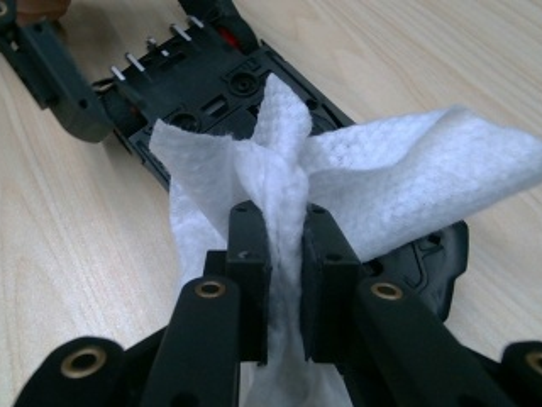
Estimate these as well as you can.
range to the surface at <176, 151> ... 0.09 meters
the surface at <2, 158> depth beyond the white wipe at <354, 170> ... 0.06 meters
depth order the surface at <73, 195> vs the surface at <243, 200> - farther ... the surface at <73, 195>
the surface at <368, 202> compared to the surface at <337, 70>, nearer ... the surface at <368, 202>
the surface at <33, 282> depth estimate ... 0.13 meters
